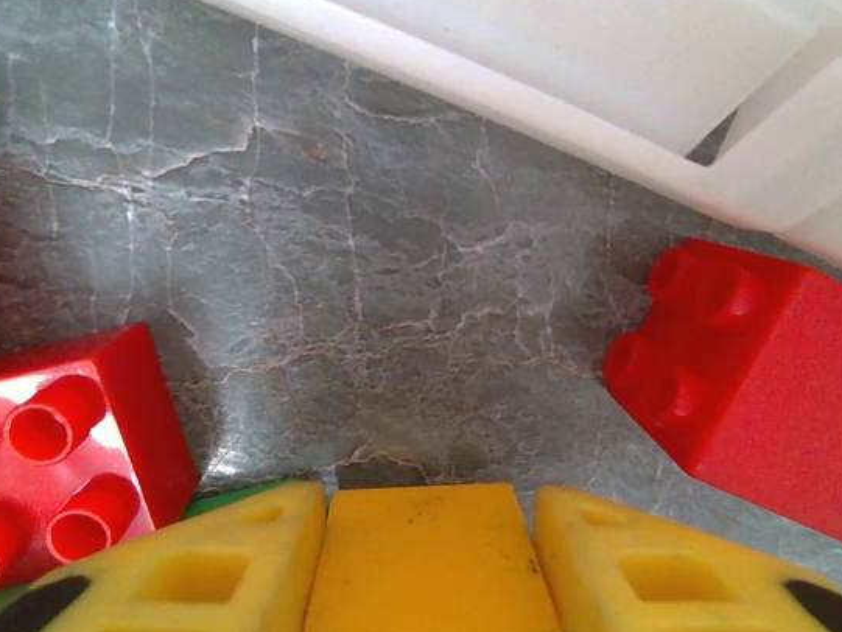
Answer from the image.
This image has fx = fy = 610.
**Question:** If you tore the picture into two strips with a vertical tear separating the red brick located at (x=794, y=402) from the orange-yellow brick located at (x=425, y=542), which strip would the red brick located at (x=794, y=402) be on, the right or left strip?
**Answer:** Right

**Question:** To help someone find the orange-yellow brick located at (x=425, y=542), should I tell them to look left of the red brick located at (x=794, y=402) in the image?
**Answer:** Yes

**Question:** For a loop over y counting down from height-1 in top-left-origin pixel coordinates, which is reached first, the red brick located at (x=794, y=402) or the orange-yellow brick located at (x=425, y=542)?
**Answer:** The orange-yellow brick

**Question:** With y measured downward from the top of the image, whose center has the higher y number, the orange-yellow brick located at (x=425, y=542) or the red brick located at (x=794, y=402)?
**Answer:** The orange-yellow brick

